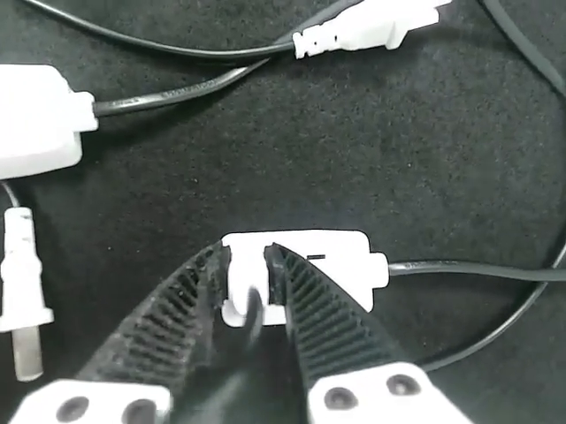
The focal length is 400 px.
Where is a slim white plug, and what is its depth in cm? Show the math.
Position in the image: (371, 31)
Endpoints: (295, 33), (438, 18)
Span in pixels = sqrt((438 - 295)^2 + (33 - 18)^2) = 144 px
Actual span ≈ 5.0 cm
Distance = focal length * actual span / span in pixels = 400 * 5.0 / 144 = 13.9 cm
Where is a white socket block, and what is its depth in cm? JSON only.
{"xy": [348, 264], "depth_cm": 13.3}
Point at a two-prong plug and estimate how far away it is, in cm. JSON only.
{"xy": [22, 291], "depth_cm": 12.0}
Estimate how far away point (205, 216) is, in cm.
14.1
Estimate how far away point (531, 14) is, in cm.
15.2
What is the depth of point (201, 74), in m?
0.140
